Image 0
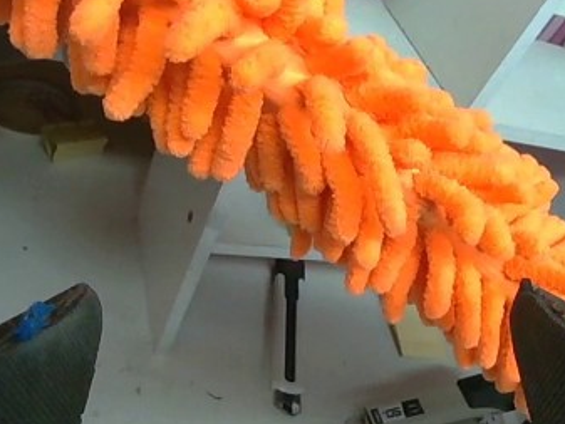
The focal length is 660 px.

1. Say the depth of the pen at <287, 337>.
roughly 0.533 m
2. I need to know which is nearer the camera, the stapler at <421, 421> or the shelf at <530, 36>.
the shelf
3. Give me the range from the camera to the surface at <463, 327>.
roughly 0.178 m
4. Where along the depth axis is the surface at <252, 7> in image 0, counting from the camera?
roughly 0.144 m
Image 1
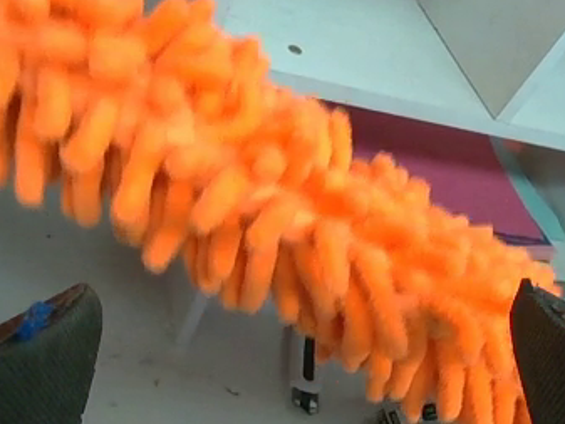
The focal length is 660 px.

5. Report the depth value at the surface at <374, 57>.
roughly 0.382 m
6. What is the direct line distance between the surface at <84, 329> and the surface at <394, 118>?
roughly 0.467 m
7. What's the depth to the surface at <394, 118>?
roughly 0.572 m
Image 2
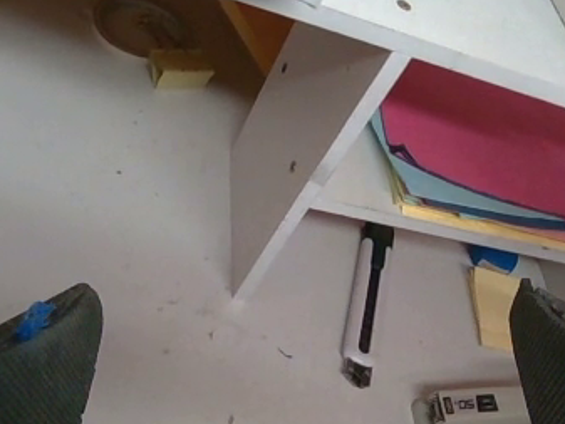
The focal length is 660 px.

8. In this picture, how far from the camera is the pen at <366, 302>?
roughly 0.515 m
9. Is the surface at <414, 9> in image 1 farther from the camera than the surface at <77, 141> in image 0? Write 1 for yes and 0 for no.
0
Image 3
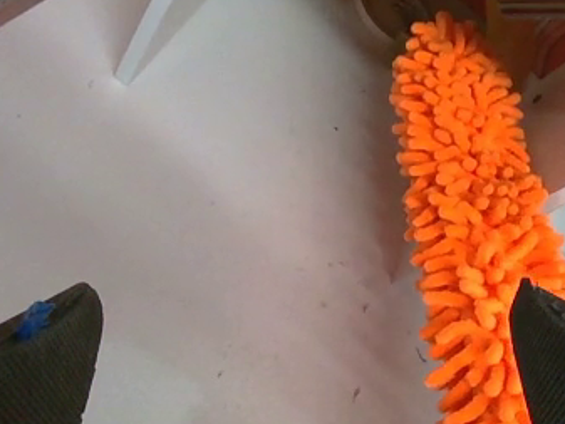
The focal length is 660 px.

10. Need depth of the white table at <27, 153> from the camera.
roughly 0.389 m
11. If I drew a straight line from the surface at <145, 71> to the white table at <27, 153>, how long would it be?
roughly 0.107 m
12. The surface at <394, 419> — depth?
roughly 0.434 m
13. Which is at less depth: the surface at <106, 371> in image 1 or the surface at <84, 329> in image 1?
the surface at <84, 329> in image 1
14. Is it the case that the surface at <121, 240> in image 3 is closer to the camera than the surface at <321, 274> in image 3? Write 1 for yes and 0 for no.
1
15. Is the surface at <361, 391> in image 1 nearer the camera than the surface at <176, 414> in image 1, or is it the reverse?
the surface at <176, 414> in image 1
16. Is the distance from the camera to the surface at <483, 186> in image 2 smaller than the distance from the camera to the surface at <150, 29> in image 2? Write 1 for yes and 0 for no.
1
